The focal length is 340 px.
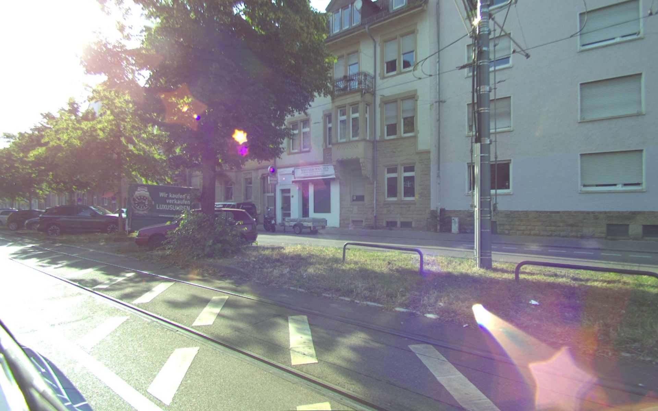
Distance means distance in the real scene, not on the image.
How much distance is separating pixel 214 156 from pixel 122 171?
1031 cm

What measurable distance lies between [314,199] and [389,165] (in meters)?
5.80

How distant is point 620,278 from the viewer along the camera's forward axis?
6.17m

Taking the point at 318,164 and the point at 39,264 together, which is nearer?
the point at 39,264

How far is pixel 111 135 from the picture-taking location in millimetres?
16916

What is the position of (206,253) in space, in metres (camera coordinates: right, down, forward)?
(-2.89, 1.18, 8.40)

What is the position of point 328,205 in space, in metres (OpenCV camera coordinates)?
(0.28, 0.09, 22.41)

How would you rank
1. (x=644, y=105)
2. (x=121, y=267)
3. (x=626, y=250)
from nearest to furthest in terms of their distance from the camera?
(x=121, y=267)
(x=626, y=250)
(x=644, y=105)

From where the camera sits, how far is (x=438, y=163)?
1779 cm

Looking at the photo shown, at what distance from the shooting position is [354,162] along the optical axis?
2120cm

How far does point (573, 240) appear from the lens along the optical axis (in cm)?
1358

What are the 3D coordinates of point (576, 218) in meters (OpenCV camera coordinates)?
(10.56, 0.58, 14.31)

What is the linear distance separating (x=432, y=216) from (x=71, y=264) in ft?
50.2

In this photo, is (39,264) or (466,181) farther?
(466,181)

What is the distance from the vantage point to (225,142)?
28.7 feet

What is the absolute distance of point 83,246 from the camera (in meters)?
14.1

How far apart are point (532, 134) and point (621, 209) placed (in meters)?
4.40

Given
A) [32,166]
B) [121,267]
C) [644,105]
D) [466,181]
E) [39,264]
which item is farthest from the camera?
[32,166]

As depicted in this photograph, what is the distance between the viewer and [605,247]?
11896mm

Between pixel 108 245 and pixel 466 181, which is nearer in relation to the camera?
pixel 108 245

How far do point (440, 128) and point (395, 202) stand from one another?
15.0ft

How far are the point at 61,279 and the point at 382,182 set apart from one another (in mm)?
15857

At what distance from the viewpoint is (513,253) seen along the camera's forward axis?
10443 mm
